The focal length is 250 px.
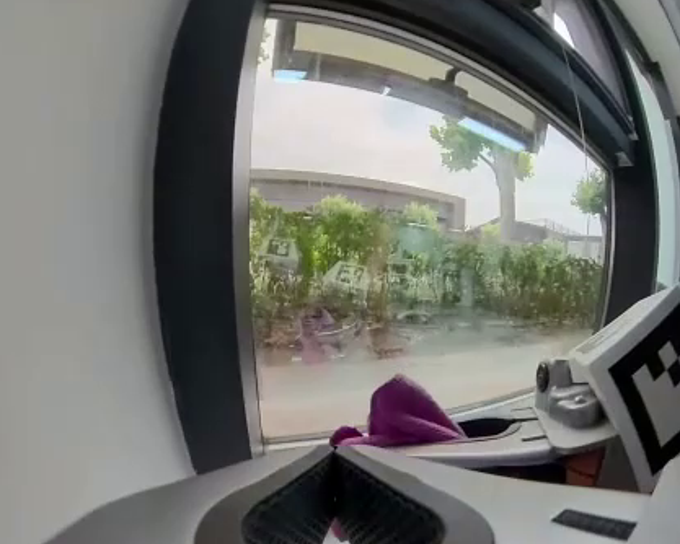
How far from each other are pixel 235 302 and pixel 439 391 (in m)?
0.369

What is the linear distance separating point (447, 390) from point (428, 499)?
0.375 m

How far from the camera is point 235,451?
123 millimetres

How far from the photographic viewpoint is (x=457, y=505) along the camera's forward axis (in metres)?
0.043

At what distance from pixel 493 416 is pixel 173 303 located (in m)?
0.209

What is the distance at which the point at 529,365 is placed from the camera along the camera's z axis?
0.422 meters

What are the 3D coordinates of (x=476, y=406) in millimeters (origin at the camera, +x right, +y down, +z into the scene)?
(243, 223, 355)

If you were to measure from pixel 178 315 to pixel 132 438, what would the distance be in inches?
2.55

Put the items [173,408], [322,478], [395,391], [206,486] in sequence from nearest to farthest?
[206,486]
[322,478]
[173,408]
[395,391]

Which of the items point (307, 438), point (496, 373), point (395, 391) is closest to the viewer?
point (395, 391)

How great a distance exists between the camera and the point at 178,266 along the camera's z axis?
4.55 inches

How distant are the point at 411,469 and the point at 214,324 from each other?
4.51 inches

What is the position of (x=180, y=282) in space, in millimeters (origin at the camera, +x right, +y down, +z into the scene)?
(-83, 3, 115)

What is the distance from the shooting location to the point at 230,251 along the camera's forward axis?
123mm

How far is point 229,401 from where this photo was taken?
4.77 inches

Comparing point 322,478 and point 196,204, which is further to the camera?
point 196,204

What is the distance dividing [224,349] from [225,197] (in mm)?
81

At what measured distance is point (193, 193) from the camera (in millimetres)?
117

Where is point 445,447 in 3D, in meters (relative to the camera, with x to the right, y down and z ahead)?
(0.055, 0.086, 0.098)

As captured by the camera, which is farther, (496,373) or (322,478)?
(496,373)

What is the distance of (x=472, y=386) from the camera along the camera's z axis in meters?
0.377

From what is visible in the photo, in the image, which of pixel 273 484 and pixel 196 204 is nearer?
pixel 273 484

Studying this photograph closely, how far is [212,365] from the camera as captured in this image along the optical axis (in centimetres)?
11.8
